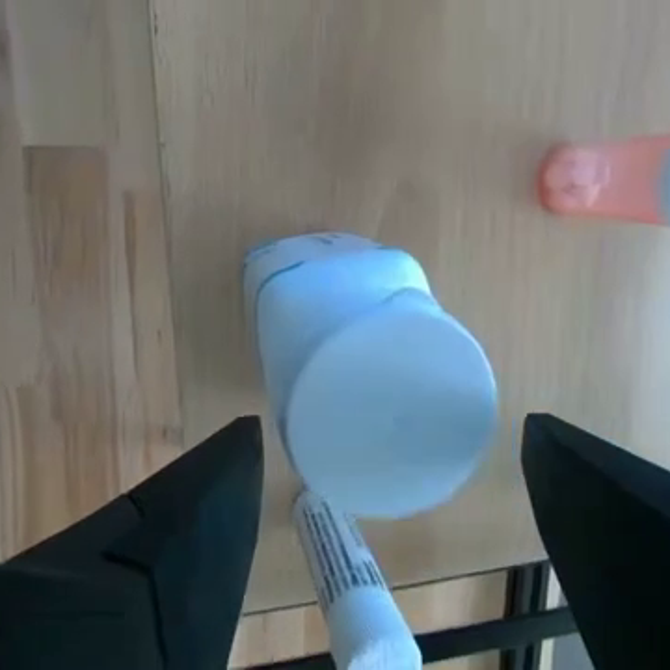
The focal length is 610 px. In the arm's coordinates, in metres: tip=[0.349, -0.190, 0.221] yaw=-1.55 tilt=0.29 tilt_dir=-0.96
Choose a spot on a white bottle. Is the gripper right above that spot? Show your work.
White bottle: at (371, 402)
Where the gripper would land: (404, 439)
Gap right in the picture ≈ -0.008 m
Gap up in the picture ≈ 0.009 m
Picture right, in the arm's axes = (cos(yaw), sin(yaw)) = (cos(-1.55), sin(-1.55)) = (0.021, -1.000)
Picture up, in the arm's axes = (-sin(yaw), cos(yaw)) = (1.000, 0.021)
Move = gap right * picture right + gap up * picture up = -0.008 * (0.021, -1.000) + 0.009 * (1.000, 0.021) = (0.009, 0.008) m
New position = tip + move = (0.349, -0.190) + (0.009, 0.008) = (0.358, -0.182) m
Length of the move = sqrt(0.009^2 + 0.008^2) = 0.012 m
Lined up (within 0.02 m)? 0.012 < 0.02, so yes
